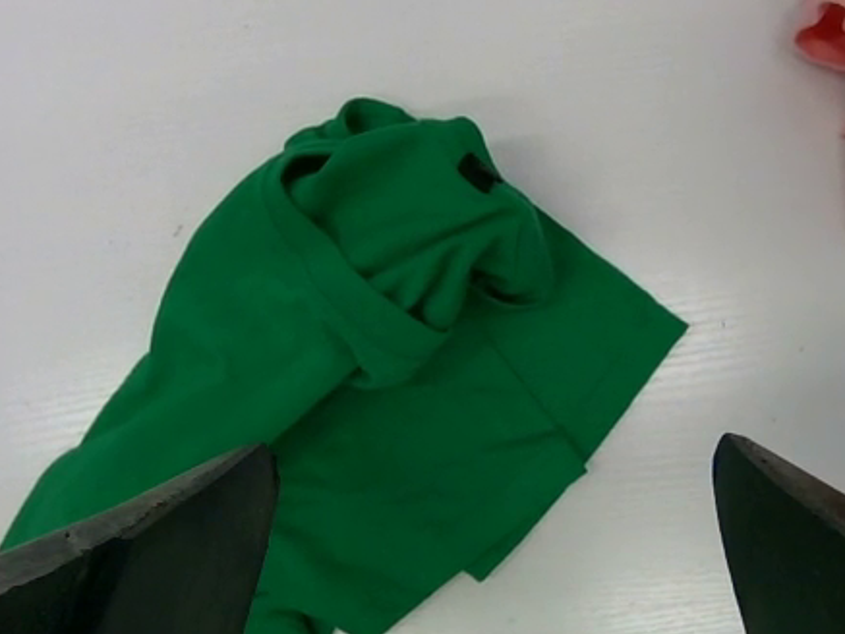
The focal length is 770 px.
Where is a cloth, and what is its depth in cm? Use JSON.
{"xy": [376, 314], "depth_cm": 33.2}
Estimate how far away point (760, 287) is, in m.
0.388
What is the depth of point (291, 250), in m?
0.353
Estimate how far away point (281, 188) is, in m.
0.340
